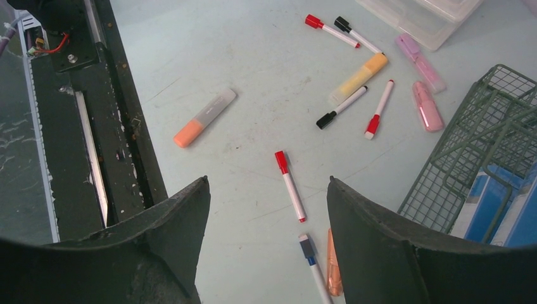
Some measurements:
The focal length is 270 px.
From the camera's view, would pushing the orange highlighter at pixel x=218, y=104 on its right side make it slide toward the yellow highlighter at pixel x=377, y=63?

no

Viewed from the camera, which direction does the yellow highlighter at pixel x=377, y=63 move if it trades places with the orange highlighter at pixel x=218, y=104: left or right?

left

